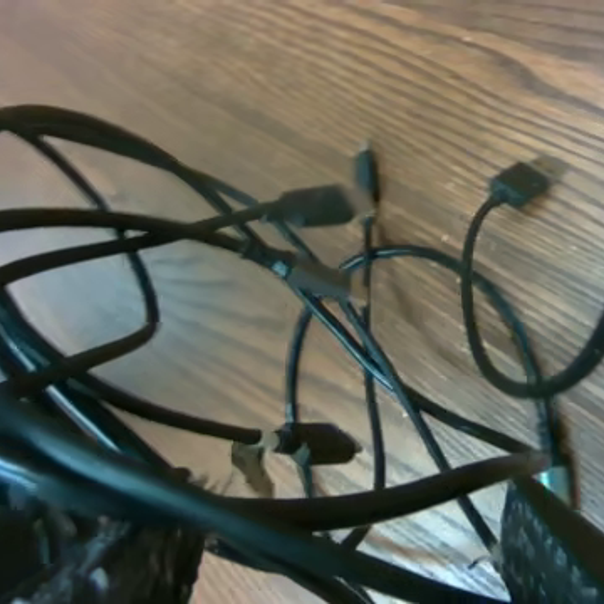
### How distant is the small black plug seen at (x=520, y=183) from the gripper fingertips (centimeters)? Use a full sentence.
The gap between the jaw tips and the small black plug seen at (x=520, y=183) is about 16.1 cm.

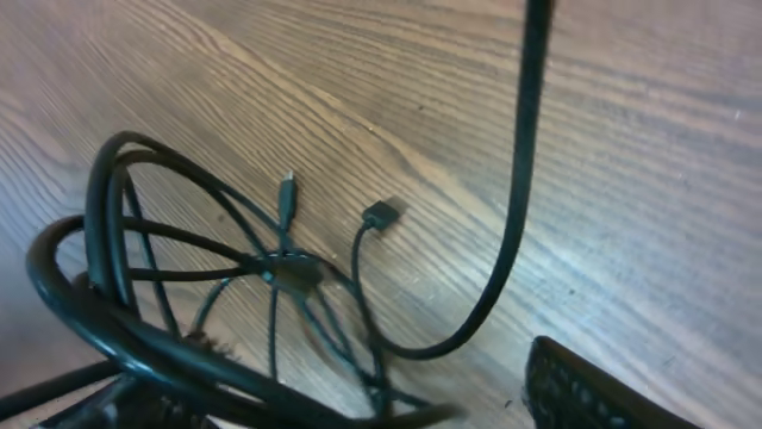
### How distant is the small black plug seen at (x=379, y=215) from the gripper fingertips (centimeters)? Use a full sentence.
The gap between the jaw tips and the small black plug seen at (x=379, y=215) is about 14.9 cm.

